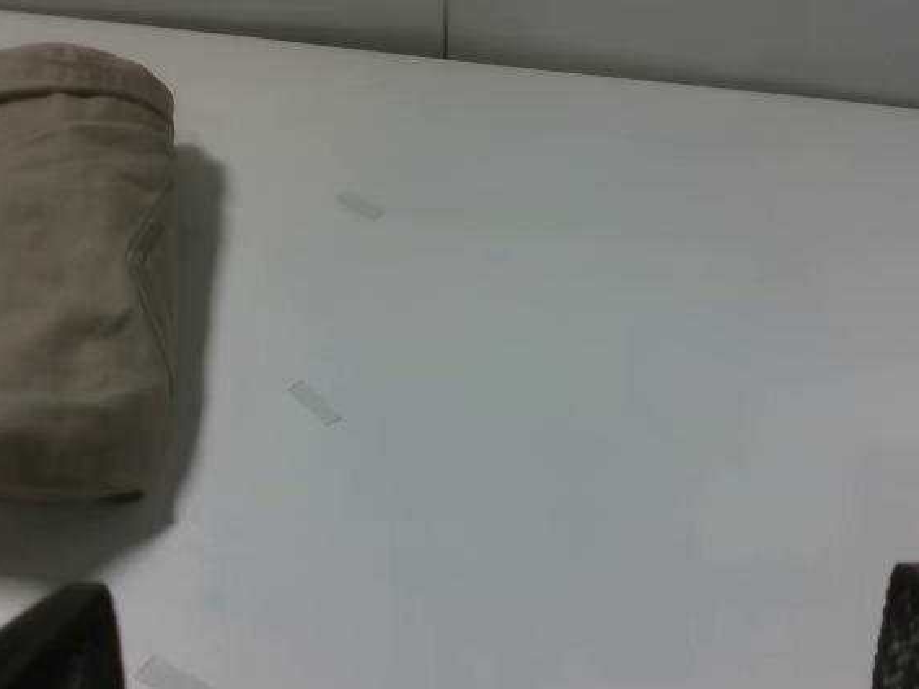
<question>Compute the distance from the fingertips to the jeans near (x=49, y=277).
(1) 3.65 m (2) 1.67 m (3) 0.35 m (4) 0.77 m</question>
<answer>3</answer>
